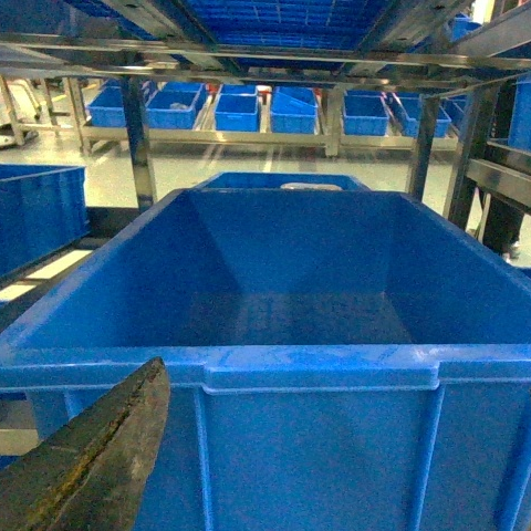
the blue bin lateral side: Left
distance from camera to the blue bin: 22.2 centimetres
